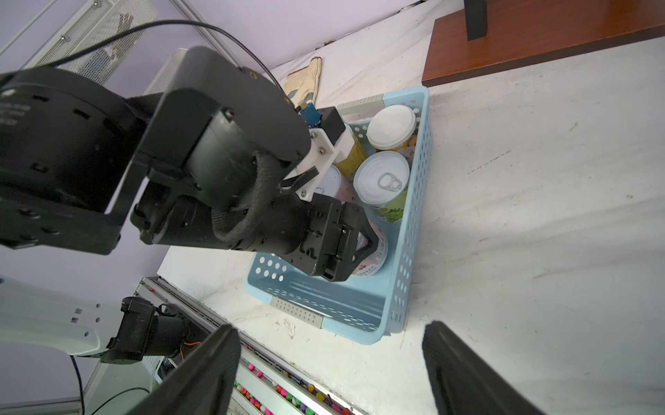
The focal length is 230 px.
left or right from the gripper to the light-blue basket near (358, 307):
Right
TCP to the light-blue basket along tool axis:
15.7 cm
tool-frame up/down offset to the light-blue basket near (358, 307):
16.6 cm down
